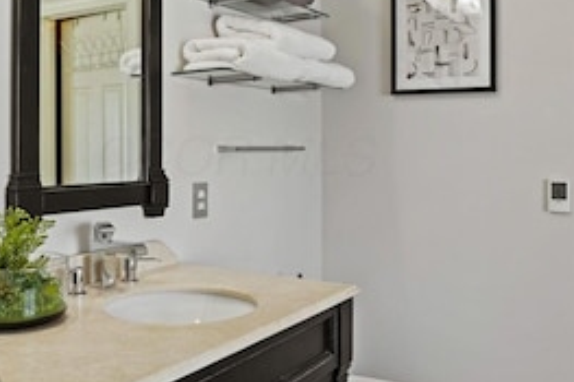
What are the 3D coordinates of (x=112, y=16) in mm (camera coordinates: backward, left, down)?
(-1928, 469, -468)

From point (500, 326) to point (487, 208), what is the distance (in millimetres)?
417

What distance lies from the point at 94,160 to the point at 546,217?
61.8 inches

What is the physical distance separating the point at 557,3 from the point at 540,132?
1.44ft

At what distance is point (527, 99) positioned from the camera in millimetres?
2618

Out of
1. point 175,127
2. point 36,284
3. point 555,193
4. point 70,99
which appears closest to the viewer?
point 36,284

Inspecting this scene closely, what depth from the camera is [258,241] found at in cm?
257

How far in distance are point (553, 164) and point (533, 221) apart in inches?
8.1

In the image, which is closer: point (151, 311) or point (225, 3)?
point (151, 311)

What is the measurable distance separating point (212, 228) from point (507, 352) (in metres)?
1.16

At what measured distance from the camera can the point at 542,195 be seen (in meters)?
2.61

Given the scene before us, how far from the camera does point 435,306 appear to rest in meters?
2.81

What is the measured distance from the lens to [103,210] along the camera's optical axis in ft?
6.33

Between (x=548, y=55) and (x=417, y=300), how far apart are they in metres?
1.00

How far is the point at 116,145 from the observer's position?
196 cm

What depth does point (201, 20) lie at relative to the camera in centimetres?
227

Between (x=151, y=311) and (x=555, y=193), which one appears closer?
(x=151, y=311)

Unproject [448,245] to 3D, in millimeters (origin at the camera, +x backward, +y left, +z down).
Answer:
(-2773, -586, 195)

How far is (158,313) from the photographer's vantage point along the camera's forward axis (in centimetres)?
185

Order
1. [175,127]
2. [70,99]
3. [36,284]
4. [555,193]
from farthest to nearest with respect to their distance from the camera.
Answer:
[555,193], [175,127], [70,99], [36,284]

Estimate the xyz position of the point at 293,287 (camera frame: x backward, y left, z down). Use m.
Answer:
(-1.89, -0.01, 0.24)

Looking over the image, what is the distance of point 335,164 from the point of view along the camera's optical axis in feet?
9.78

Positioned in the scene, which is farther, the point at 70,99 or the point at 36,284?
the point at 70,99
